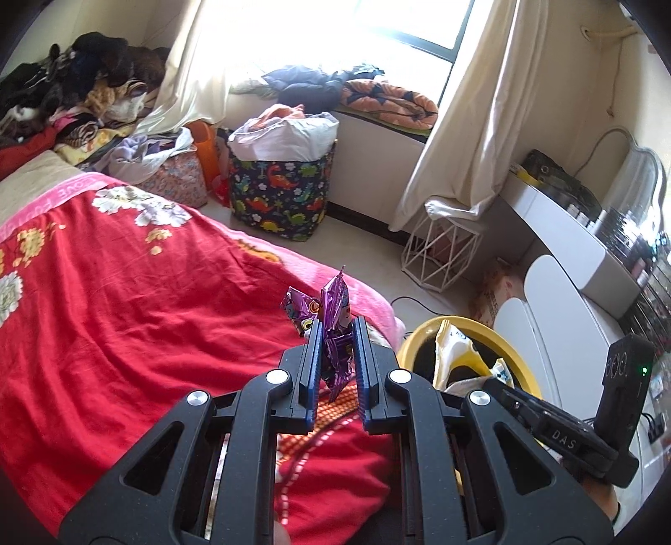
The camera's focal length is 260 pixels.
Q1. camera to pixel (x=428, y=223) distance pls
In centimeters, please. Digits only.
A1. 128.4

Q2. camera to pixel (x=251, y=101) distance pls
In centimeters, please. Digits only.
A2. 131.0

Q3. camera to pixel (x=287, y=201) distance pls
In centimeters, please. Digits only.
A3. 114.2

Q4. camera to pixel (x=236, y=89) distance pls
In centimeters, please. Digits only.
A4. 125.8

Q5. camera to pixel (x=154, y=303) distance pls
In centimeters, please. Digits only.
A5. 24.4

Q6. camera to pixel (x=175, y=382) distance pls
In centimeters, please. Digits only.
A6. 19.4

